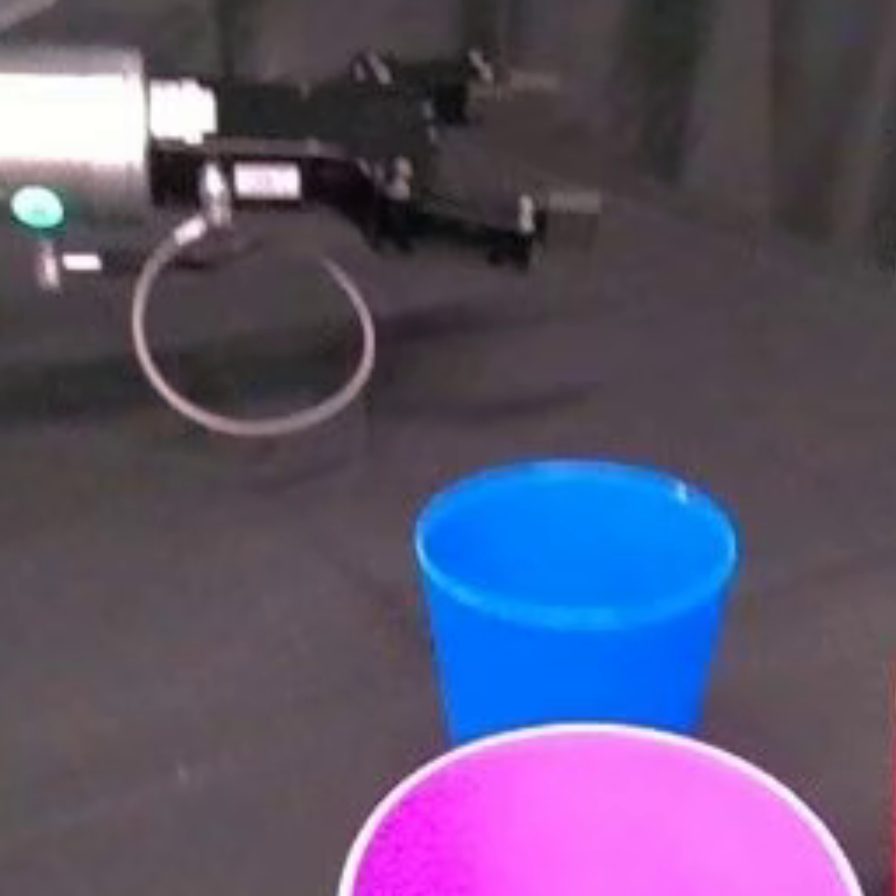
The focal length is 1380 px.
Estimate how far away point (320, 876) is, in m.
0.311
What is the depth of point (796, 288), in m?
0.660
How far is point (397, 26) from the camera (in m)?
0.895
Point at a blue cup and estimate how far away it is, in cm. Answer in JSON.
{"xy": [575, 575], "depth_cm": 31.4}
